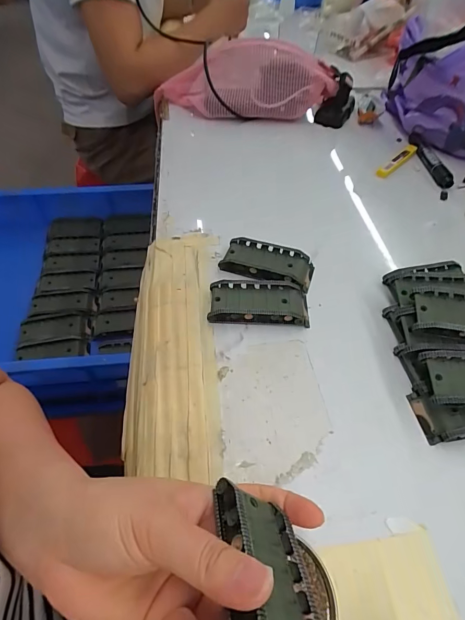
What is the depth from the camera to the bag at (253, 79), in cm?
62.7
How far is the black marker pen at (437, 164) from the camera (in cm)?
53.6
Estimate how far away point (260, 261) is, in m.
0.385
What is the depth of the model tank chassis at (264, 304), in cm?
35.8
